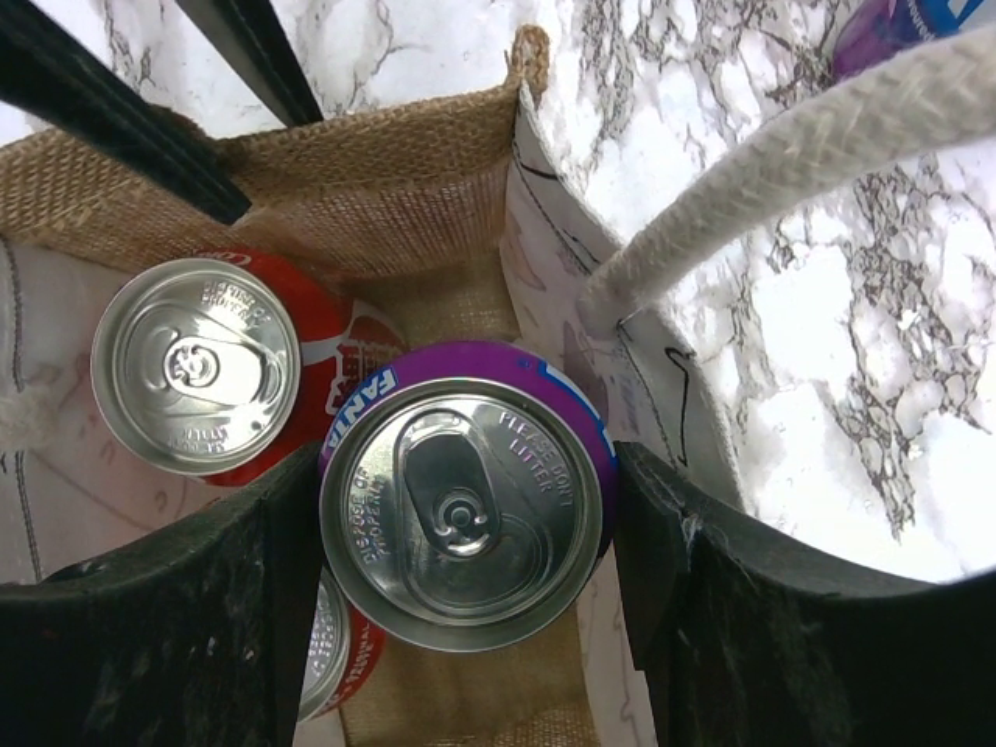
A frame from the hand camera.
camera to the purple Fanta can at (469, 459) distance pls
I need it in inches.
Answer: The camera is 4.6 inches from the purple Fanta can at (469, 459).
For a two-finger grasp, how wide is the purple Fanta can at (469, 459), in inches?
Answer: About 2.3 inches across.
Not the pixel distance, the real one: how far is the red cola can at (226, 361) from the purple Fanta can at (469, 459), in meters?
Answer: Roughly 0.073 meters.
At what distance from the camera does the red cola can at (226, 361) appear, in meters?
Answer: 0.150 meters, roughly.
